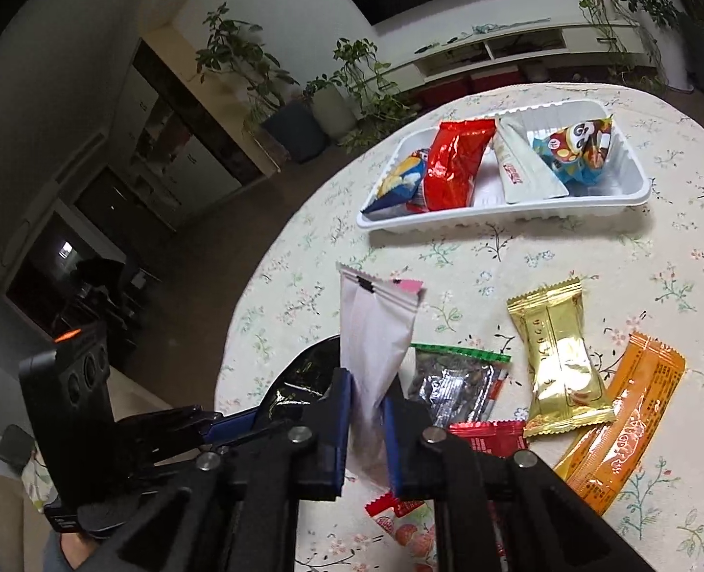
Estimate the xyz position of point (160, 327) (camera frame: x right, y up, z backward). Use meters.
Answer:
(-1.706, -0.341, -2.270)

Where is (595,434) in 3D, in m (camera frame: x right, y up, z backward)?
(0.116, -0.070, -0.095)

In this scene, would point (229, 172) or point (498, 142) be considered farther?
point (229, 172)

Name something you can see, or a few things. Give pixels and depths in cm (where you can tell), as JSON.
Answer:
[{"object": "orange packet", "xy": [627, 422]}, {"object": "clear green-edged packet", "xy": [456, 383]}, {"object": "pale pink-white packet", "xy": [375, 334], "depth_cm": 11.1}, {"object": "gold packet", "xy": [559, 363], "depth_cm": 12.2}]

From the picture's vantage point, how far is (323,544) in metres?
0.139

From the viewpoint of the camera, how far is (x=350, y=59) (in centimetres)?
157.5

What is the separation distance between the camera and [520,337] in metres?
0.160

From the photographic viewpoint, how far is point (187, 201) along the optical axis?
3.713 meters

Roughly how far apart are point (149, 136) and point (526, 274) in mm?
4182

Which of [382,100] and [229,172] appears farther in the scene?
[229,172]

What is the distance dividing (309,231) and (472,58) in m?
1.881

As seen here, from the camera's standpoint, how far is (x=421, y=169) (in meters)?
0.291

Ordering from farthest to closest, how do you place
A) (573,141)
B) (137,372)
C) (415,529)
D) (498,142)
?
(137,372) > (498,142) > (573,141) > (415,529)

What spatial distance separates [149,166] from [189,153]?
1.101 metres

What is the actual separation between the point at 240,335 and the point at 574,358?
1.124 feet

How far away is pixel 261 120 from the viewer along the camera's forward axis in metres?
2.278

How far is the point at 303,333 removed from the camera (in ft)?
0.931

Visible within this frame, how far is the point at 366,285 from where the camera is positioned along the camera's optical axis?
0.408 ft
